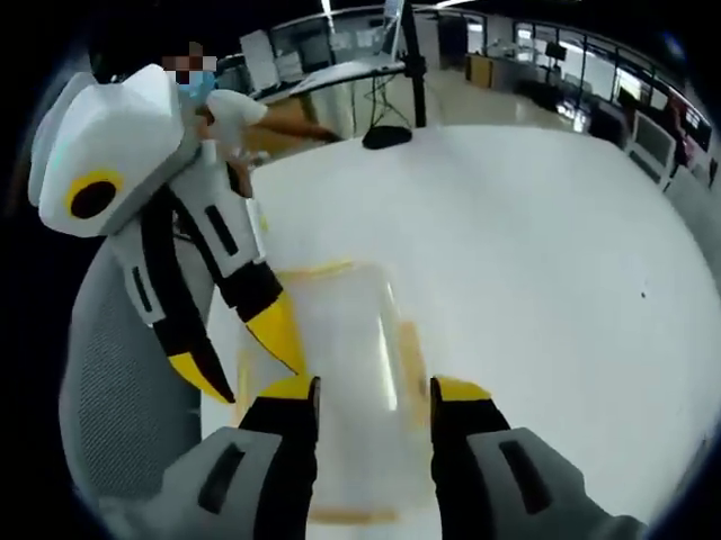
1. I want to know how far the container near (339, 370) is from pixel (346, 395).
Somewhere around 2.4 centimetres.
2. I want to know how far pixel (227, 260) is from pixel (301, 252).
Somewhere around 19.5 centimetres.
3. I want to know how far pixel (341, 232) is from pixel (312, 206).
Somewhere around 8.2 centimetres.
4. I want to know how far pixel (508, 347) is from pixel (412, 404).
Somewhere around 9.9 centimetres.
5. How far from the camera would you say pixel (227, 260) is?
I'd say 9.5 centimetres.
